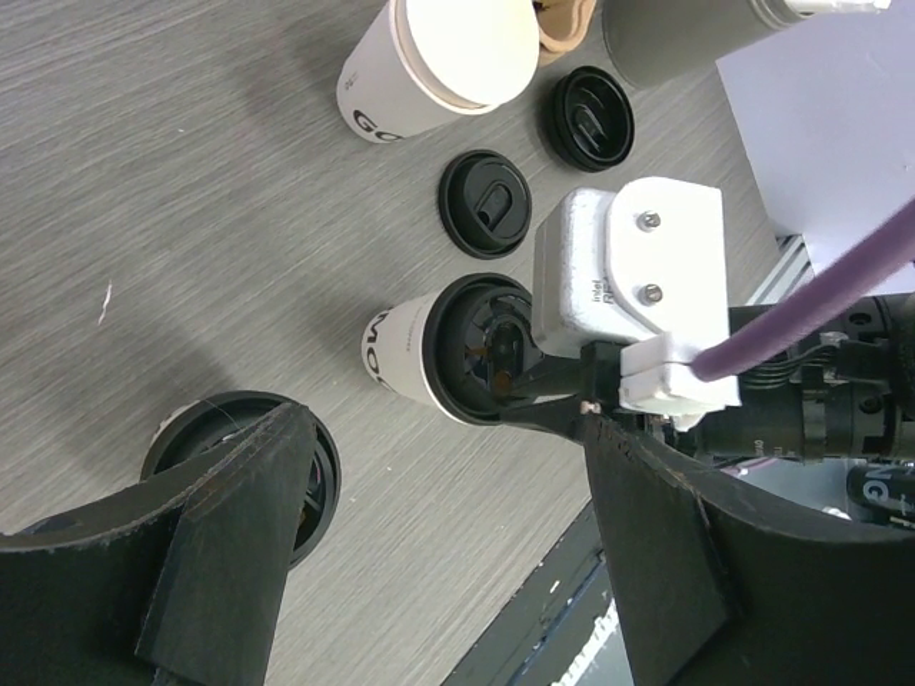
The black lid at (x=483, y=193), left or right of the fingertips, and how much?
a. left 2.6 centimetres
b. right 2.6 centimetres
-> b.
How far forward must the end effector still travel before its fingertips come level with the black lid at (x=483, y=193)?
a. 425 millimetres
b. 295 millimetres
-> b.
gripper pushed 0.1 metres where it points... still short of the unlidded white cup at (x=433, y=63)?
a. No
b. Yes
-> b.
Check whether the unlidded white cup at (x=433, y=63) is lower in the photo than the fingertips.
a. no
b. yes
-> a.
